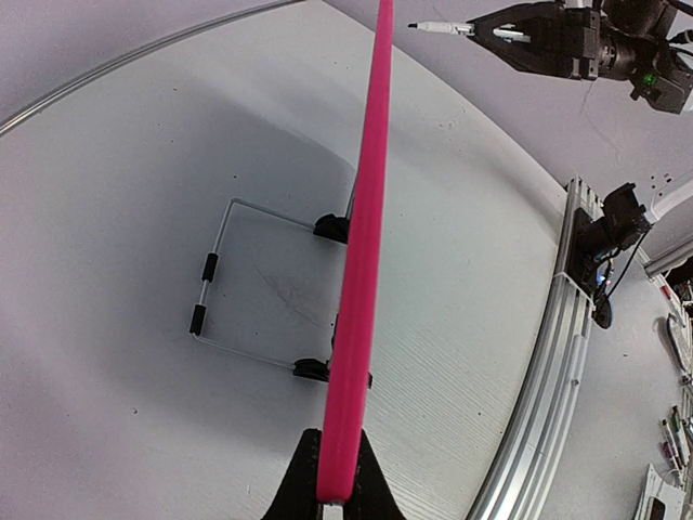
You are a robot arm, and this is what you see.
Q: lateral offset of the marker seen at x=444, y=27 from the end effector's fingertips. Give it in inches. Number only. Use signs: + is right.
+3.2
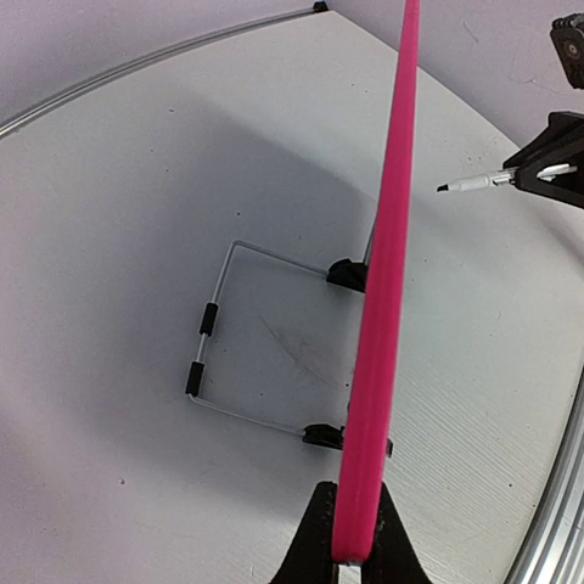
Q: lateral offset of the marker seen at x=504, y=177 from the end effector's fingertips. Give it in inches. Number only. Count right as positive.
+3.8
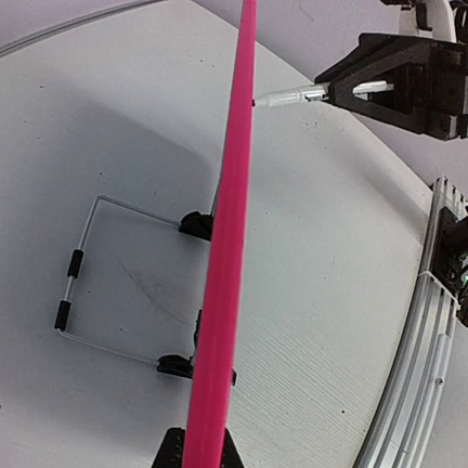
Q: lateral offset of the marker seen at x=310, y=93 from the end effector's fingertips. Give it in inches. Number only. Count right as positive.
+2.5
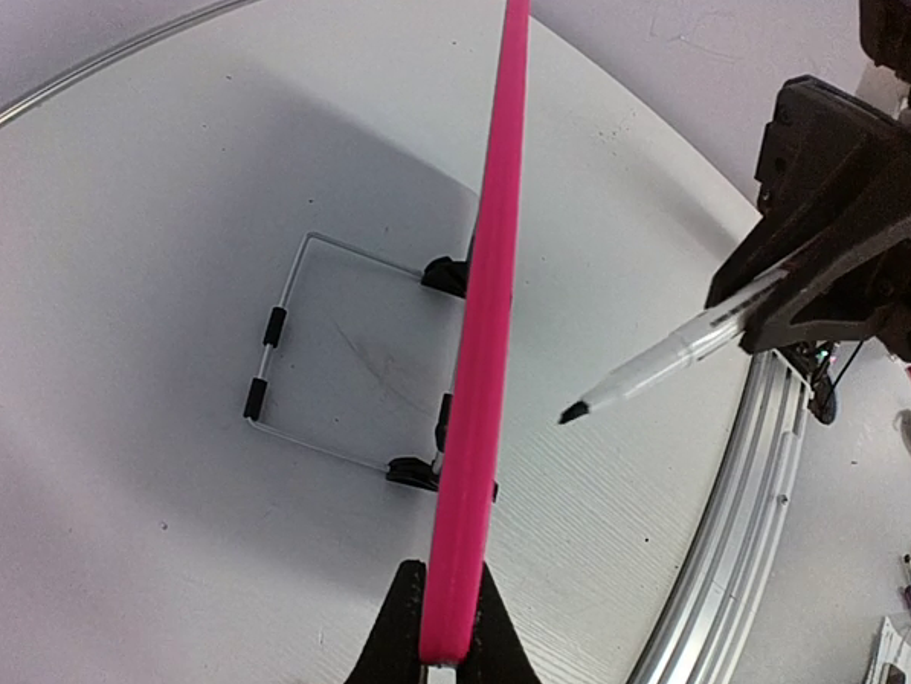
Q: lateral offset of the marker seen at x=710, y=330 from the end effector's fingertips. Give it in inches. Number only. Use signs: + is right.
+2.6
